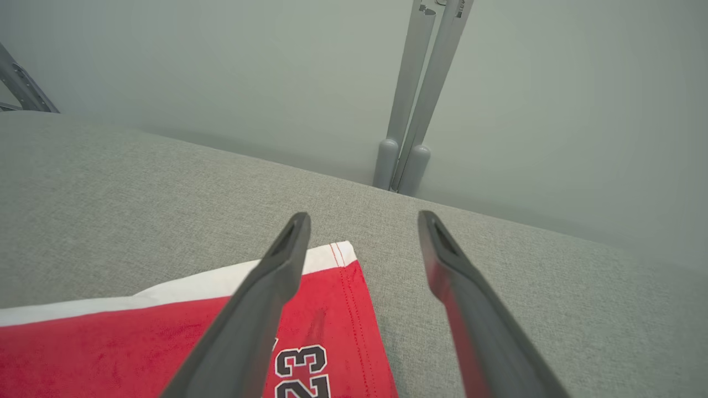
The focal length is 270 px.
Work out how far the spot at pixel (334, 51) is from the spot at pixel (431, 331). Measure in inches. Looks like 17.1 inches.
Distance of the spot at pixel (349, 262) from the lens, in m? Roughly 0.226 metres.
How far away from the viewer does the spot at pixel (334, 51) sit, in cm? I'd estimate 45.3 centimetres.
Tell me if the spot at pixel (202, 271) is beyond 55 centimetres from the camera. no
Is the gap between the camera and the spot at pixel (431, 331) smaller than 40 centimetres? yes
